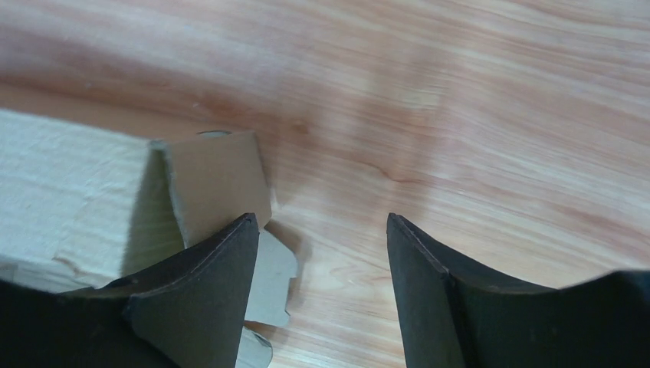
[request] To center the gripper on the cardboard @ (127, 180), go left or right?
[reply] I'm going with left.
